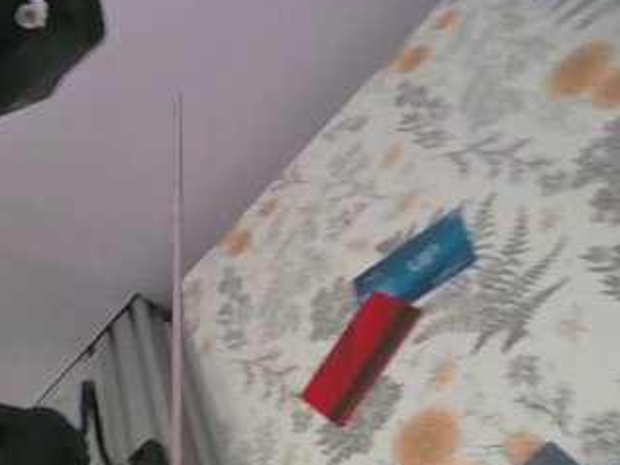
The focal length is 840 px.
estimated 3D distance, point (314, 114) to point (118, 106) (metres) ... 0.175
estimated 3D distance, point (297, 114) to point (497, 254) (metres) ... 0.314
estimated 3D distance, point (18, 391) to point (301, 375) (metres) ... 0.387
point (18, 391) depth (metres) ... 0.810
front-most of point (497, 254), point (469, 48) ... point (497, 254)
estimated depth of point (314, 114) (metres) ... 0.772
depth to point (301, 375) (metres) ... 0.559
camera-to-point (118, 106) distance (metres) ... 0.717
